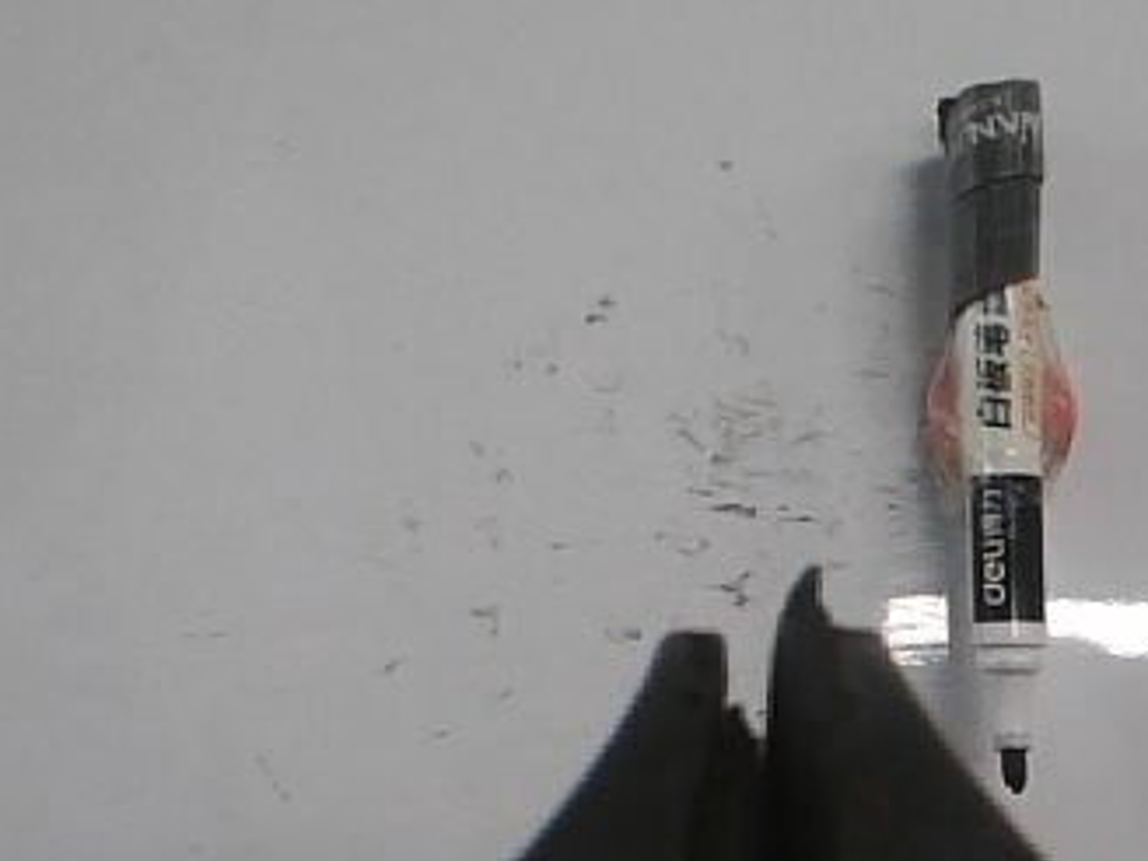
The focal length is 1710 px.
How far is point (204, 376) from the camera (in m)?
0.35
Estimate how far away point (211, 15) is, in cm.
37.1
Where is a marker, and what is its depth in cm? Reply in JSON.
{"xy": [999, 407], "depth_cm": 32.4}
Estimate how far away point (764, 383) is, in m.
0.35
